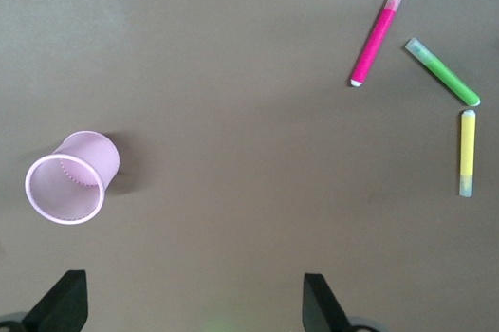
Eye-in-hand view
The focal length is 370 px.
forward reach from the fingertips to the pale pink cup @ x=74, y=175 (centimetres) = 35.1
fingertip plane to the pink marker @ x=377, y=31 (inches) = 12.0
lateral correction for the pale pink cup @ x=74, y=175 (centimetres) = 19.1 left
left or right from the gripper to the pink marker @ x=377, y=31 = right
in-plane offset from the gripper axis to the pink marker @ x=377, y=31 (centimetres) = 20.7 right and 19.1 up
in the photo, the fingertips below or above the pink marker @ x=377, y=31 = below
